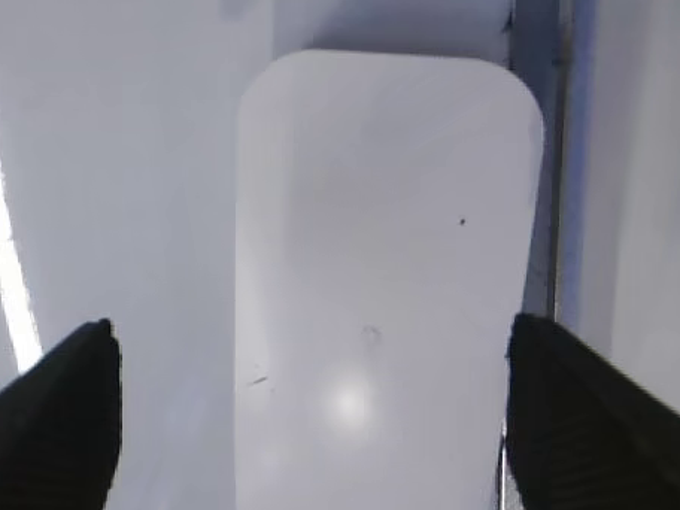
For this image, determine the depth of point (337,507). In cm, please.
19.5 cm
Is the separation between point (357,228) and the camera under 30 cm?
yes
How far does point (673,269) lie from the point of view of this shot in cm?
19.0 cm
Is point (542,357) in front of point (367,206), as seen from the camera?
yes
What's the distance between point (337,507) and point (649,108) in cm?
12.6 cm
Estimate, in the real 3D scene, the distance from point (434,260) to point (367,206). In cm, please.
1.9 cm
